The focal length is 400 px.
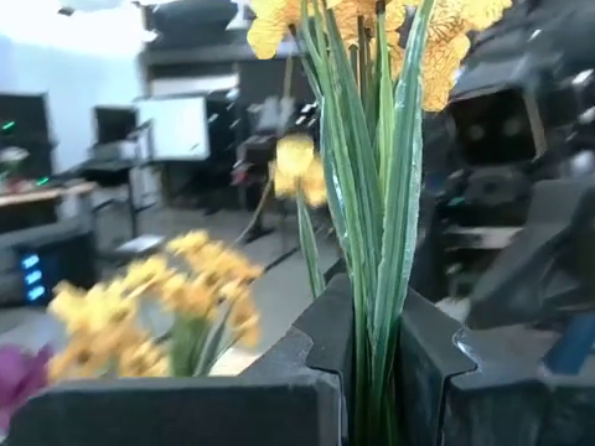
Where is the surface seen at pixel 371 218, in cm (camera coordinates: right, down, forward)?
(1.8, -0.1, 9.5)

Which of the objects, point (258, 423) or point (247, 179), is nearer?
point (258, 423)

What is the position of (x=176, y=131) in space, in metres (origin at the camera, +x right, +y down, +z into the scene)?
(-1.444, -1.096, 4.973)

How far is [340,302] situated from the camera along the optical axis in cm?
8.7

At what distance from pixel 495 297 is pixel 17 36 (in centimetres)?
469.9

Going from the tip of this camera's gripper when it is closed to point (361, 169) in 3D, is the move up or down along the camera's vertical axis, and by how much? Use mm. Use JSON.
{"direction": "up", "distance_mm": 33}

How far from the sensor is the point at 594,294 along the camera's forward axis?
0.533 feet

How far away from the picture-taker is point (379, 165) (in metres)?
0.095

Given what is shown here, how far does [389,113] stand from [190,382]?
8.0 centimetres

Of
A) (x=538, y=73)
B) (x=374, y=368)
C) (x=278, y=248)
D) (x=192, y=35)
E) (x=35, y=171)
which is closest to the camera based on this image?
(x=374, y=368)

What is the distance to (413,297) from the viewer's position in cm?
8.8

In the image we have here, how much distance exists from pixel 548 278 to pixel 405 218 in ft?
0.347

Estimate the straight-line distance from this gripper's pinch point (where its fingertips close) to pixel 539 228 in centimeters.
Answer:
9.7

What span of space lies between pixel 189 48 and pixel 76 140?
1.680 meters

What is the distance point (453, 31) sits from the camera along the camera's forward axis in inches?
4.61

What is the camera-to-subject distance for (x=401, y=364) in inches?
3.34

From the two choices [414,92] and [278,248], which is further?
[278,248]

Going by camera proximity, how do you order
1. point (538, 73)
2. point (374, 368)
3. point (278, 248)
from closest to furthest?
point (374, 368) → point (538, 73) → point (278, 248)

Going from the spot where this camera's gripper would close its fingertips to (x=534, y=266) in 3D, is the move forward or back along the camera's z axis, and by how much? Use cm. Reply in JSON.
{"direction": "forward", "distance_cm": 4.1}

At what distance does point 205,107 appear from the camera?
4.911 meters

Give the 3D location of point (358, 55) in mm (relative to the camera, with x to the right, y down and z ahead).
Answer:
(15, -42, 99)

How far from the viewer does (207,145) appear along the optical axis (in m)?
4.981

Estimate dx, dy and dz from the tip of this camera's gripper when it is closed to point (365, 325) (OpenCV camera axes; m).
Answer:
(-0.004, 0.002, -0.021)

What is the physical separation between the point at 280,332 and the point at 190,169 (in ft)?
10.561

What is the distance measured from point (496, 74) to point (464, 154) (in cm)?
4.3

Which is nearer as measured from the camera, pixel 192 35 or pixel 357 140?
pixel 357 140

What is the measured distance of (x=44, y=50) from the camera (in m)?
3.905
